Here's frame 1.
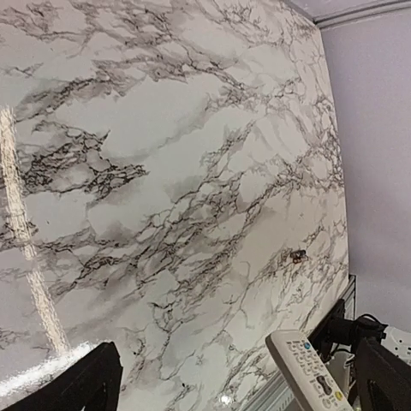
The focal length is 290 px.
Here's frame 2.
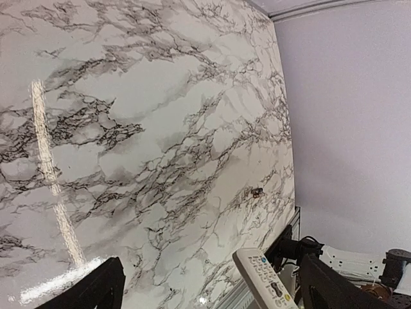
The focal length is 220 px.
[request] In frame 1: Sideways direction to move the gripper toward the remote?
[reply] right
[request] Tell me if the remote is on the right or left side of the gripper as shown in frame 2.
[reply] right
